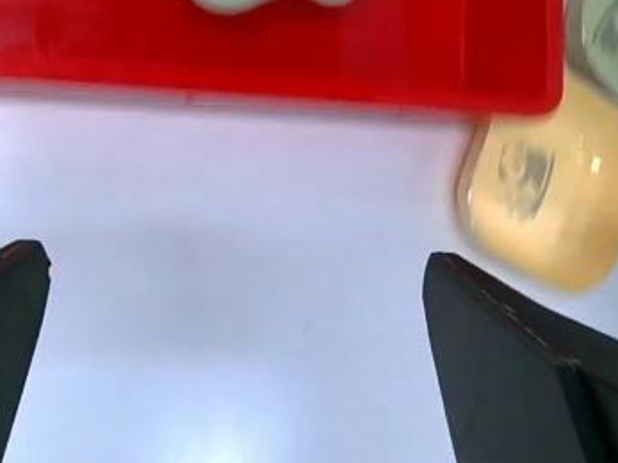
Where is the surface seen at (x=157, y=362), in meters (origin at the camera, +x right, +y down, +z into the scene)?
(-0.089, 0.076, 0.408)

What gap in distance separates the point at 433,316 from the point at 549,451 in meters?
0.057

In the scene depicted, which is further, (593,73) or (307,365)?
(593,73)

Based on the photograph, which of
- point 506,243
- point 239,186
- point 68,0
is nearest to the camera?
point 68,0

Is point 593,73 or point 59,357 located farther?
point 593,73

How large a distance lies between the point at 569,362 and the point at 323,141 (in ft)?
1.202

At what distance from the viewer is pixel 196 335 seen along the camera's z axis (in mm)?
417

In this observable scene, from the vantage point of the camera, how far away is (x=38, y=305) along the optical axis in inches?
5.70

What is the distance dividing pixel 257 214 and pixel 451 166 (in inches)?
5.83

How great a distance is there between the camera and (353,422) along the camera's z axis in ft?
1.532

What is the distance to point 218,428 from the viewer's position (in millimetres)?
427

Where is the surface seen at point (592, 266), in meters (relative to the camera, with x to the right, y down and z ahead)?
(0.203, 0.024, 0.519)

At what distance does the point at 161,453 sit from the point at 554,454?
1.181 feet

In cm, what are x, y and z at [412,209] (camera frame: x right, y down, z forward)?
(6.9, -1.6, 47.8)

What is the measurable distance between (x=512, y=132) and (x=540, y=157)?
32 mm

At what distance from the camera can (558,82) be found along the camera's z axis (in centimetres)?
42.8

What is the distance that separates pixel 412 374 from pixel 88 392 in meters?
0.215

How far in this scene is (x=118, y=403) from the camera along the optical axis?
1.310 feet

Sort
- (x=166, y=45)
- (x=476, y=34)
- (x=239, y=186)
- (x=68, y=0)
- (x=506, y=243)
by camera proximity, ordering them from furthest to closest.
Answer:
(x=506, y=243) → (x=476, y=34) → (x=239, y=186) → (x=166, y=45) → (x=68, y=0)

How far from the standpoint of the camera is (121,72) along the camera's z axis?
0.316 m

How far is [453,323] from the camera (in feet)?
0.426

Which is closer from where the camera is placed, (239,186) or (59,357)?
(59,357)

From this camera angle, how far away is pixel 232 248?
42.4 cm
